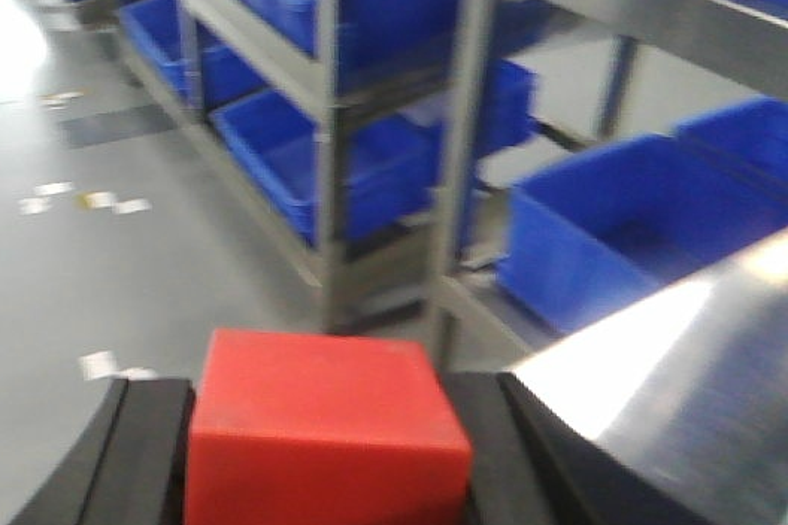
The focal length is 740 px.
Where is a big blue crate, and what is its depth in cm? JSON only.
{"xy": [620, 219], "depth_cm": 114.4}
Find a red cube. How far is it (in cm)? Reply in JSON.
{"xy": [329, 451], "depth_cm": 8.6}
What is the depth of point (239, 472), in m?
0.086
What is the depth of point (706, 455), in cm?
36.0
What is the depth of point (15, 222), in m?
1.777
